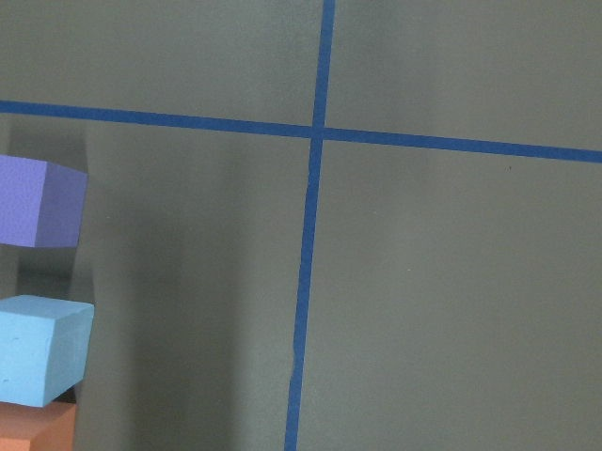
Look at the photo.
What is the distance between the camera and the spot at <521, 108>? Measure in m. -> 0.362 metres.
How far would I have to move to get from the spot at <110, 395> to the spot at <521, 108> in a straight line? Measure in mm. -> 414 millimetres.
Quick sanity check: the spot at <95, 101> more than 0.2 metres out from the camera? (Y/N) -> Y.
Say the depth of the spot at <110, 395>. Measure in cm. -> 35.4 centimetres.
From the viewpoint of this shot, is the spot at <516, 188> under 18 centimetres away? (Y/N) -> N.
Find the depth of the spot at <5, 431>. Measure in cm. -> 29.7 centimetres.
